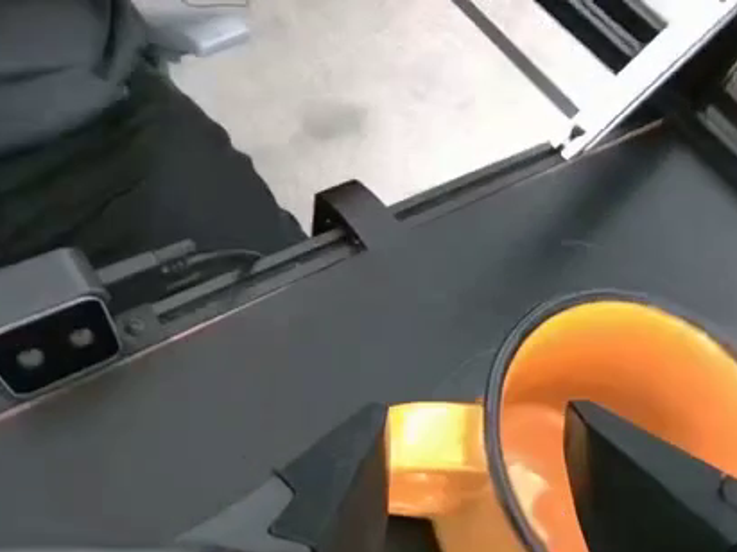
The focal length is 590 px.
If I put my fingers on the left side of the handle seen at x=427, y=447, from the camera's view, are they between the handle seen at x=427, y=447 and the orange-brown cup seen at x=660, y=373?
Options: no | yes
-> no
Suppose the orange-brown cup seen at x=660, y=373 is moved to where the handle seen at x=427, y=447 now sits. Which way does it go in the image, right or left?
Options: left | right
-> left
